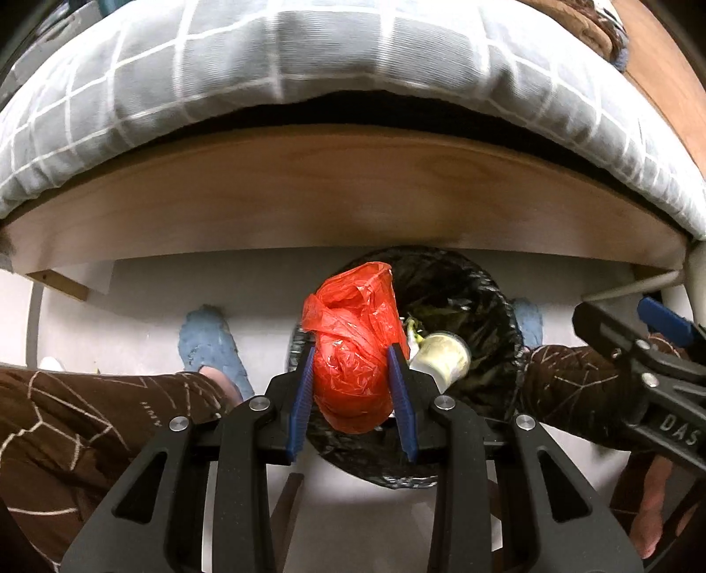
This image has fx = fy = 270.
- How much farther from the viewer is the spot at (140, 255) than the crumpled red bag at (353, 366)? Answer in inches.
- Around 7.0 inches, I think.
- Range to the spot at (354, 305)? Answer in inches.
- Its depth is about 4.6 inches.
- How far does the spot at (203, 202) lie from the point of view of this shot? Answer in inches.
- Around 7.9 inches.
